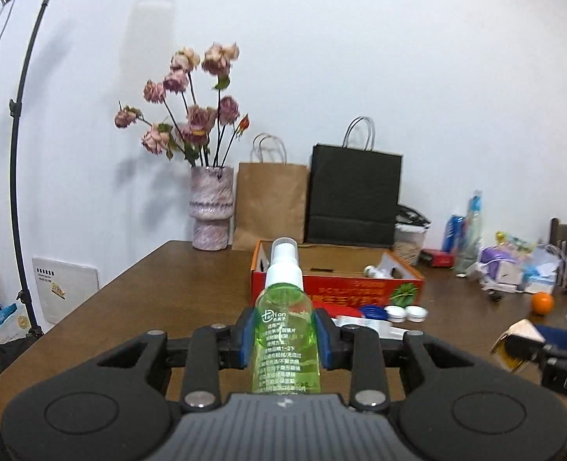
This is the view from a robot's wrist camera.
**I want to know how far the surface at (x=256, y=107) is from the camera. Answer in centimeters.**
approximately 84.9cm

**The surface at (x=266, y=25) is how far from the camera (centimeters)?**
approximately 78.7cm

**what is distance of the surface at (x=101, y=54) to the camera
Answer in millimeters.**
approximately 798mm

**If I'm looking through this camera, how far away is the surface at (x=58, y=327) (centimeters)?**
approximately 34.8cm

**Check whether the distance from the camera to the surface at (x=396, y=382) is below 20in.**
yes

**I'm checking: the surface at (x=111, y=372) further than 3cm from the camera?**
yes

